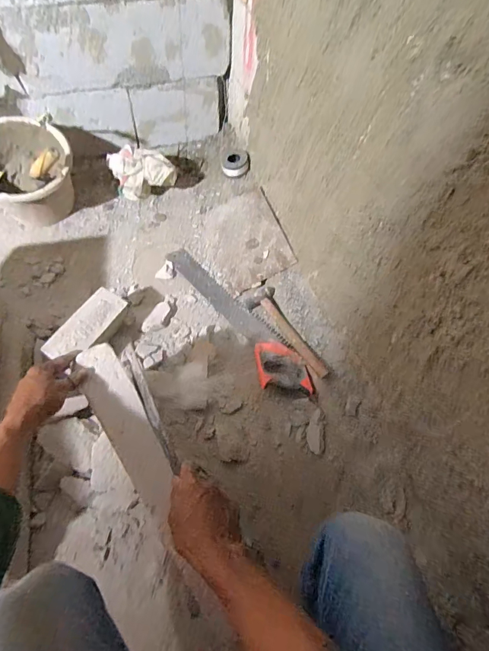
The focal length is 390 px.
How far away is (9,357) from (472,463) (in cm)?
87.9

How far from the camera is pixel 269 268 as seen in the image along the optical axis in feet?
3.503

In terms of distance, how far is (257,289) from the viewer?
1056 mm

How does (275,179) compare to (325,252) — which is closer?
(325,252)

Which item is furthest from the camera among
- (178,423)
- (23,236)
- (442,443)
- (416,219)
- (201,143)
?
(201,143)

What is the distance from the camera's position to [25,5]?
3.092ft

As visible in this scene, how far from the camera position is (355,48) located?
0.622 meters

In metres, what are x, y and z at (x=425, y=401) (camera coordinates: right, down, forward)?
(0.307, 0.128, 0.669)

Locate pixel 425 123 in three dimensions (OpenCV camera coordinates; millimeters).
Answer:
(236, -263, 514)

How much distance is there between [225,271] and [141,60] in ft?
2.128

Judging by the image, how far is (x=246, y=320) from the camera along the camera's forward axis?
40.44 inches

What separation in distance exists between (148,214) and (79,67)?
416mm

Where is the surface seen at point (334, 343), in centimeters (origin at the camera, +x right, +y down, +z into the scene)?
(20.9, 4.2, 91.7)

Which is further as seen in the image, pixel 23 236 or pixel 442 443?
pixel 23 236

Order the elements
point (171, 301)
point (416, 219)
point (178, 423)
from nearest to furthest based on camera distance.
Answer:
point (416, 219) → point (178, 423) → point (171, 301)

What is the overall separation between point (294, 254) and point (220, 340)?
0.996ft

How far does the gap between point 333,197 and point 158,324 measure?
0.518 m

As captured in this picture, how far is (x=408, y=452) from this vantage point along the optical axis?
0.750 meters

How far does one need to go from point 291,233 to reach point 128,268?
46.5 cm

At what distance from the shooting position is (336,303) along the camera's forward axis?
90.8cm

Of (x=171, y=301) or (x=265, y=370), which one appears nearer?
(x=265, y=370)

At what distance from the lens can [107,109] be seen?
118.4 cm

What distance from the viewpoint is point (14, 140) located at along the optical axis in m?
1.090
